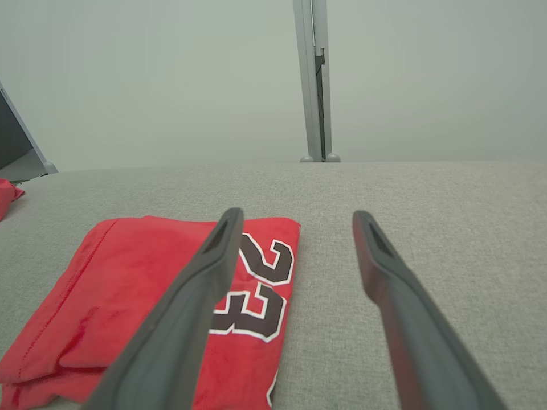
Seen from the camera, the spot at <299, 107> lies at a depth of 0.665 m.
Judging by eye, the spot at <535, 282> is 0.197 m from the camera.
The picture puts the spot at <223, 20> at a depth of 0.605 m.
